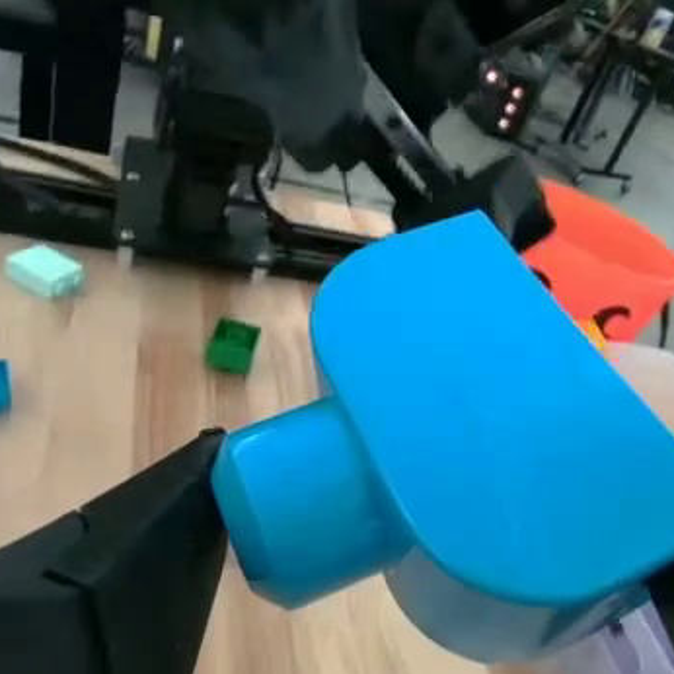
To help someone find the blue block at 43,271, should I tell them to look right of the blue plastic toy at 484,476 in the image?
No
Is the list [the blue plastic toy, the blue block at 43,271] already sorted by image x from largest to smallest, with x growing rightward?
Yes
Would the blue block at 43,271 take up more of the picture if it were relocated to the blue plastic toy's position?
Yes
